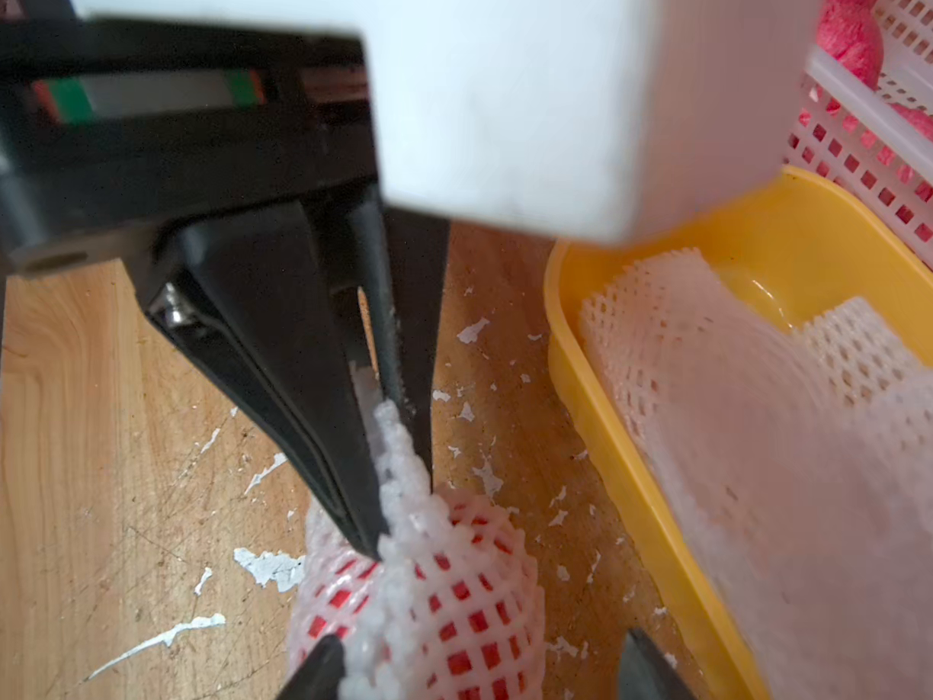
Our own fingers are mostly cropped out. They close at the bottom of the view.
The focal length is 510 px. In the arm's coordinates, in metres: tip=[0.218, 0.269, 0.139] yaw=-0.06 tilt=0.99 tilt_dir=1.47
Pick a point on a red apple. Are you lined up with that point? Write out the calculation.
Red apple: pixel (478, 624)
Spot straight below the gripper: (484, 661)
Gap right in the picture ≈ -0.001 m
Gap up in the picture ≈ 0.006 m
Picture right, in the arm's axes = (cos(yaw), sin(yaw)) = (cos(-0.06), sin(-0.06)) = (0.998, -0.060)
Picture up, in the arm's axes = (-sin(yaw), cos(yaw)) = (0.060, 0.998)
Move = gap right · picture right + gap up · picture up = -0.001 · (0.998, -0.060) + 0.006 · (0.060, 0.998) = (-0.001, 0.006) m
Goal = tip + move = (0.218, 0.269) + (-0.001, 0.006) = (0.217, 0.275) m
Length of the move = √((-0.001)² + 0.006²) = 0.006 m
Lined up (within 0.02 m)? 0.006 < 0.02, so yes
